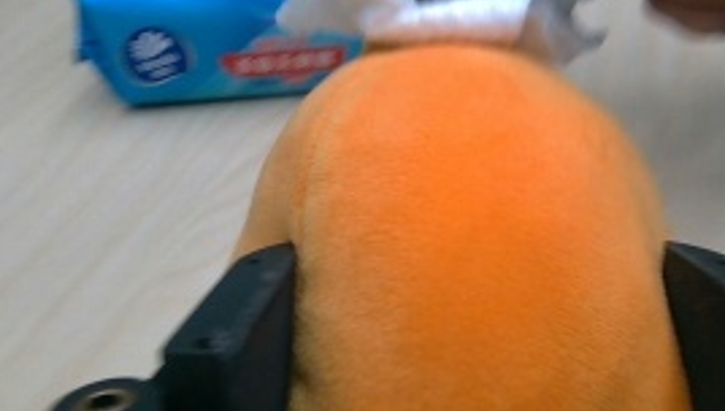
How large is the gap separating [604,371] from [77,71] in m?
0.370

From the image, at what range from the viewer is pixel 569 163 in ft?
0.293

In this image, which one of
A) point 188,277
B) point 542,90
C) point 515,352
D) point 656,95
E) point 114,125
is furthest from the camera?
point 114,125

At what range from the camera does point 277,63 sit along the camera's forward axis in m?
0.302

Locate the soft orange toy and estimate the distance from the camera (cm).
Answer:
(466,190), 8.5 cm

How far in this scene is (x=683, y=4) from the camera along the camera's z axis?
18.6cm

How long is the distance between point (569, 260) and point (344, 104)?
44 millimetres

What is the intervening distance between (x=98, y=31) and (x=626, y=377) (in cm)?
29.5

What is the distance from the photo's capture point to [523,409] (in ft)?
0.242

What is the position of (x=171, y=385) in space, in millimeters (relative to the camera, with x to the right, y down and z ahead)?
(-21, 20, 66)

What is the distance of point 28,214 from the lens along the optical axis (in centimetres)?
28.3

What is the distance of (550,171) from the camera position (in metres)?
0.088

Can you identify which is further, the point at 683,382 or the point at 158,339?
the point at 158,339

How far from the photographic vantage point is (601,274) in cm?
8.2

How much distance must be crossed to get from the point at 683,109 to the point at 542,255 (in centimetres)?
23.8

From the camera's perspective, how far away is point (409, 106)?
9.4 centimetres

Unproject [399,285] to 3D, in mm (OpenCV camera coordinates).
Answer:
(5, 11, 81)
